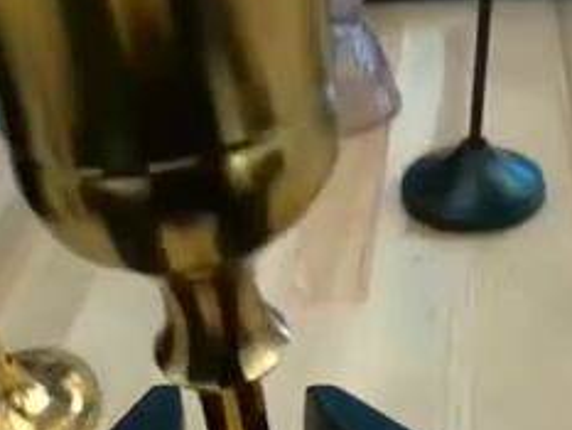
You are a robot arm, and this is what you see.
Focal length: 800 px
The depth of the spot at pixel (x=28, y=30) is 6 centimetres.
The spot at pixel (x=217, y=244) and the spot at pixel (x=28, y=30) sit about 2 centimetres from each other.
In camera coordinates, the spot at pixel (x=18, y=232) has a depth of 43 centimetres.
The z-distance from the camera to the spot at pixel (x=477, y=244) is 39 centimetres.
Along the camera's viewing axis, the spot at pixel (x=435, y=266) is 38 centimetres out.
The estimated depth of the spot at pixel (x=300, y=404) from the camera is 32 centimetres.
The spot at pixel (x=261, y=215) appears at a camera distance of 7 centimetres.
The spot at pixel (x=217, y=244) sits 7 centimetres from the camera.
